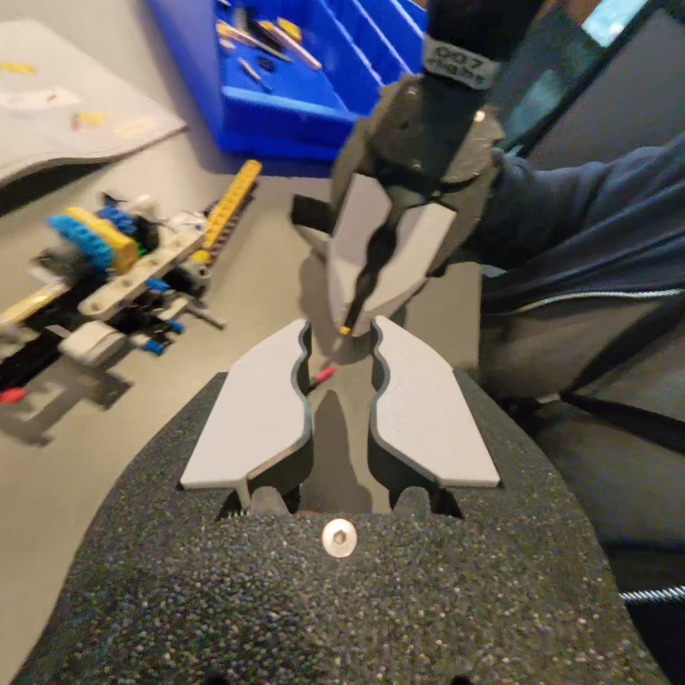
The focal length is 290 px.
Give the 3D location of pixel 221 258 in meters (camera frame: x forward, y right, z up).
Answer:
(0.201, -0.085, 0.059)

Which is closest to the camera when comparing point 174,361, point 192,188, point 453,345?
point 174,361

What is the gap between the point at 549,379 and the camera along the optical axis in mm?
239

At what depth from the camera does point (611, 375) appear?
19.9 cm

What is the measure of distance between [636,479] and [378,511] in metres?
0.148

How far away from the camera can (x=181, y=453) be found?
6.8 cm

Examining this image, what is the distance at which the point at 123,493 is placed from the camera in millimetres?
60

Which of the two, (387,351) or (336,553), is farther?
(387,351)

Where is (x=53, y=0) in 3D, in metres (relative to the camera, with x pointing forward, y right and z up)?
(0.241, -0.242, 0.286)

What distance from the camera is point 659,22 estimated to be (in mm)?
465

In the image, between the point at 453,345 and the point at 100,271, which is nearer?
the point at 100,271

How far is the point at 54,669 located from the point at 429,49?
230 millimetres

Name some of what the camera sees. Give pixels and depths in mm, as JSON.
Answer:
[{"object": "blue parts bin", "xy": [296, 74], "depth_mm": 350}, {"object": "open instruction booklet", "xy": [66, 107], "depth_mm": 198}]

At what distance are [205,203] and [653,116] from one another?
76.7 cm

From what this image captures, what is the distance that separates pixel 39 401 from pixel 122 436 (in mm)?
38

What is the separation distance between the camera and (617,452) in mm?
176

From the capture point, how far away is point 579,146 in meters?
0.586

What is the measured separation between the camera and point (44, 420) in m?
0.128
